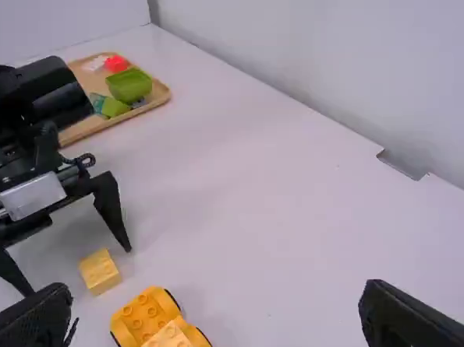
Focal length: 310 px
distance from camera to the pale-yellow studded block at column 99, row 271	306 mm
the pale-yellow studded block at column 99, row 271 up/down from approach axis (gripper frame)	down 138 mm
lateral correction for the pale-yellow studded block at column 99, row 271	left
